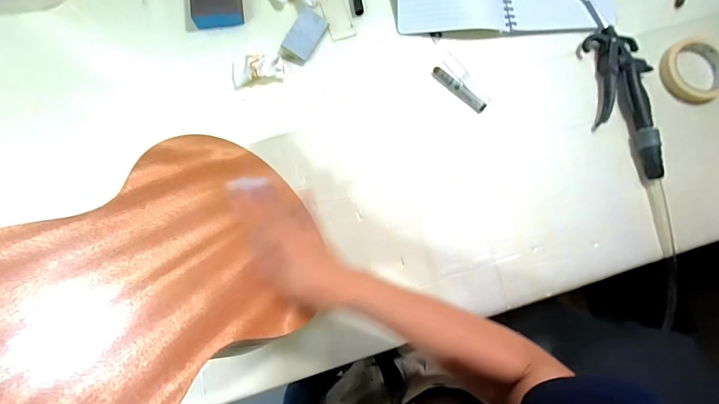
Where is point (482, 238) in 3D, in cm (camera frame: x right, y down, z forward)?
(17.8, 5.3, 48.7)

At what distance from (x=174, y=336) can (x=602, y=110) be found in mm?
606

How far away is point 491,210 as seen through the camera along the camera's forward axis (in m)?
0.50

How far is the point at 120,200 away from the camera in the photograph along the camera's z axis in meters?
0.28

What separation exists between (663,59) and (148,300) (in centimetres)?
74.8

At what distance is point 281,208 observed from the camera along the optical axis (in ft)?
1.23

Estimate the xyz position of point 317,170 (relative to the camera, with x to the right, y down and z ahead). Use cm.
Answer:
(-6.0, -4.5, 48.5)

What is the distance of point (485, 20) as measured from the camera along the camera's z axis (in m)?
0.51

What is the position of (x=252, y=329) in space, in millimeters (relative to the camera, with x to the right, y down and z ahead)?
(-96, 114, 302)

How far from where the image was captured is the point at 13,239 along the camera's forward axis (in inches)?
8.87

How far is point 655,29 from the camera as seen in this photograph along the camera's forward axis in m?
0.53

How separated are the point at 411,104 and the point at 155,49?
390 millimetres

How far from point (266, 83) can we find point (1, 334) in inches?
15.42

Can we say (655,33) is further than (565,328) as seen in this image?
No

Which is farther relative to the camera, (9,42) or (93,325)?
(9,42)

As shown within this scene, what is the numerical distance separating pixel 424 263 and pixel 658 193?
349mm

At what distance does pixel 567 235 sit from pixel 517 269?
93 mm

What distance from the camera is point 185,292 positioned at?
10.94 inches

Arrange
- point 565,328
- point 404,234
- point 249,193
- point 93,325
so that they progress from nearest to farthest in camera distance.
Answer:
point 93,325 → point 249,193 → point 404,234 → point 565,328

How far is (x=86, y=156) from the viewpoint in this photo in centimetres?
52.8

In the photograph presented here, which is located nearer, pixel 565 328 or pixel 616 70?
pixel 616 70

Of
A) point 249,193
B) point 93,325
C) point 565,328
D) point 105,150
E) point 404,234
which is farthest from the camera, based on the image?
point 565,328

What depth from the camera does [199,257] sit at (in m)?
0.30
